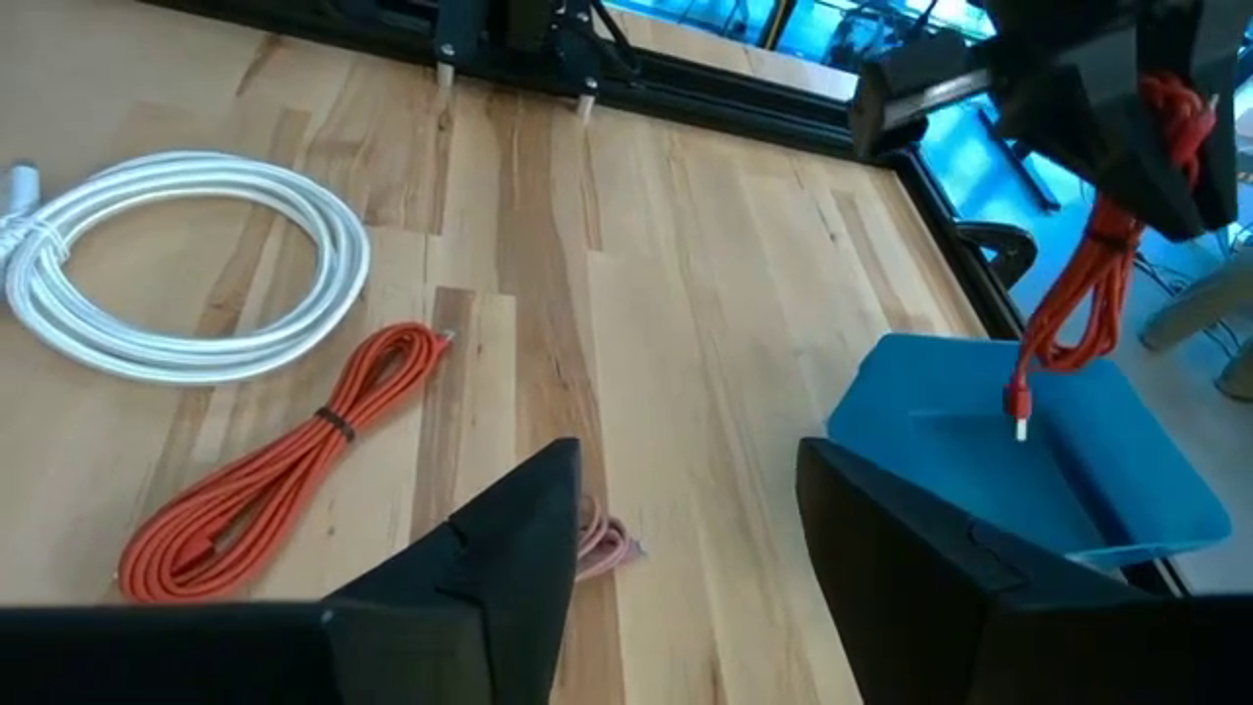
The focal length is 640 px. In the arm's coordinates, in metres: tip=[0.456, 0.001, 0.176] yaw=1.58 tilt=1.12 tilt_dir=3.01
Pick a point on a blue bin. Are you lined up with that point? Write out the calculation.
Blue bin: at (1093, 488)
Where the gripper would land if lowered straight down: below the image
Error right in the image ≈ 0.332 m
Error up in the image ≈ 0.142 m
Image right, in the arm's axes = (cos(yaw), sin(yaw)) = (cos(1.58), sin(1.58)) = (-0.009, 1.000)
Image up, in the arm's axes = (-sin(yaw), cos(yaw)) = (-1.000, -0.009)
Move = error right × image right + error up × image up = 0.332 × (-0.009, 1.000) + 0.142 × (-1.000, -0.009) = (-0.145, 0.331) m
New position = tip + move = (0.456, 0.001) + (-0.145, 0.331) = (0.311, 0.332) m
Distance to move = √((-0.145)² + 0.331²) = 0.361 m
Lined up (within 0.02 m)? 0.361 ≥ 0.02, so no
